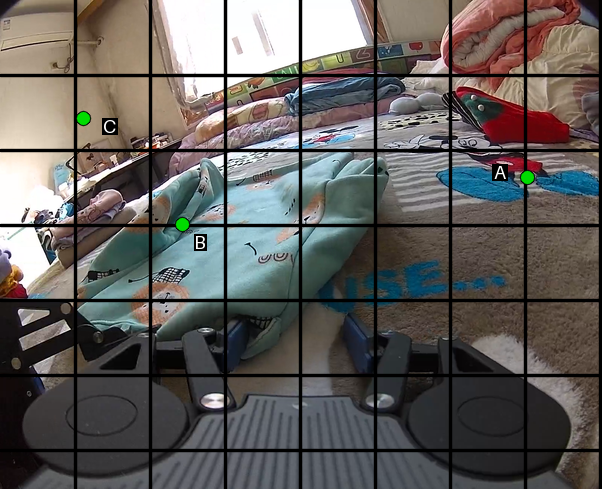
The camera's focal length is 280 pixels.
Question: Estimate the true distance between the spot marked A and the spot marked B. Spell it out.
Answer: Four hundred thirty-eight millimetres.

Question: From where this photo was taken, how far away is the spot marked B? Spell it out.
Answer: Three hundred fifty-four millimetres.

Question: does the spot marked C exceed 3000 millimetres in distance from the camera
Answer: No.

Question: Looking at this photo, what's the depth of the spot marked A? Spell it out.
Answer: Two hundred thirty-six millimetres.

